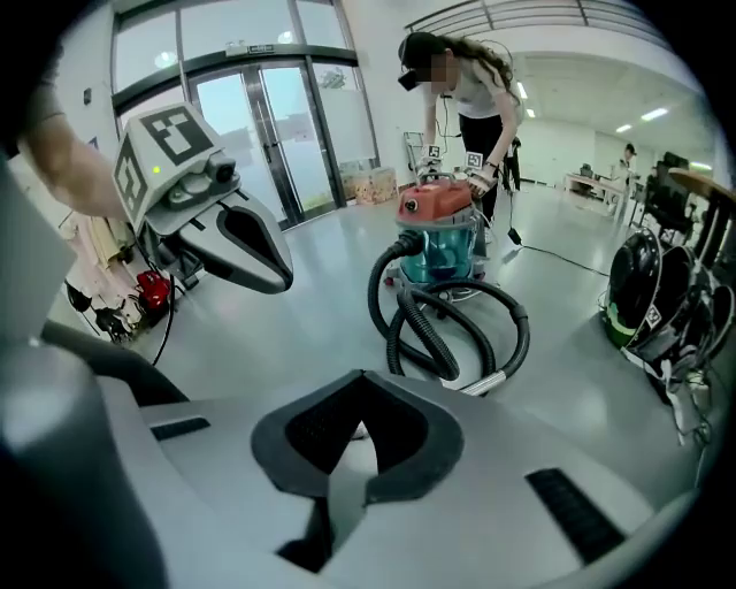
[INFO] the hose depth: 51.9 cm
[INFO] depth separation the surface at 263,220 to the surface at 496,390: 23.1 cm
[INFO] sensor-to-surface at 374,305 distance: 57.5 cm
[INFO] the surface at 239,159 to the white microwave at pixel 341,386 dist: not found
